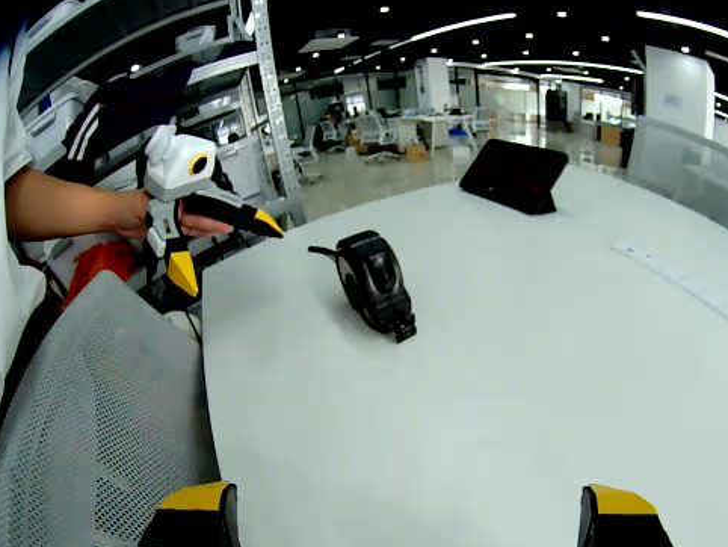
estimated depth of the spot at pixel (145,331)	28.6 cm
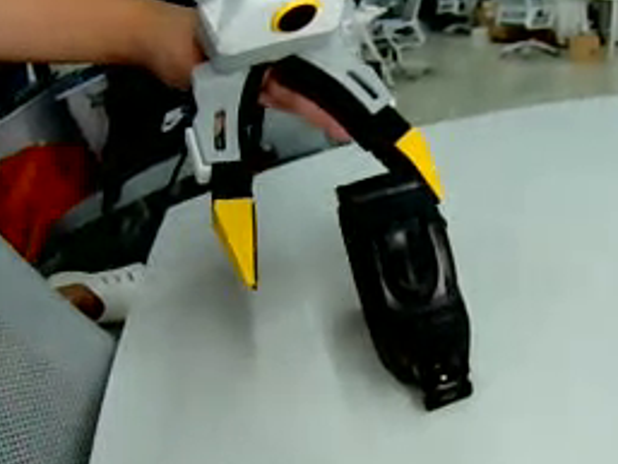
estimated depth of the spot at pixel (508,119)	54.2 cm
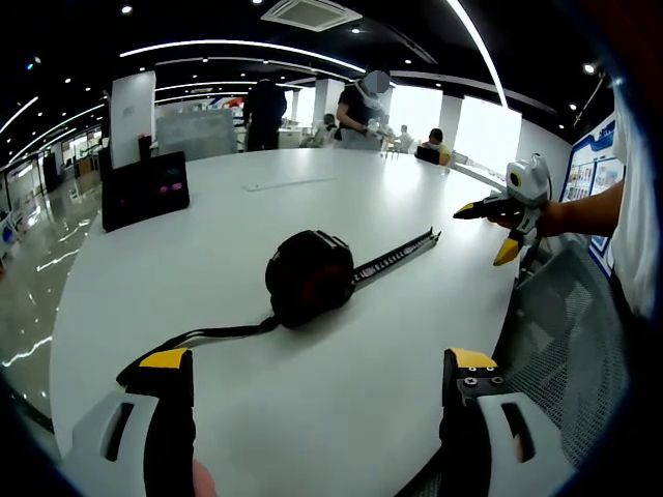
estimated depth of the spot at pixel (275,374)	17.0 cm
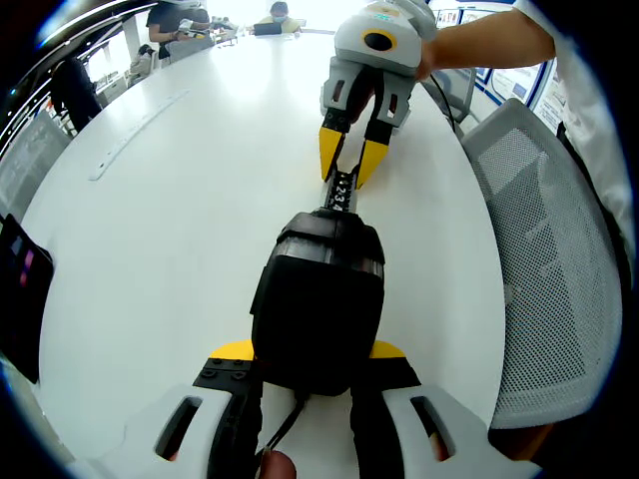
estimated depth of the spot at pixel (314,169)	21.4 cm
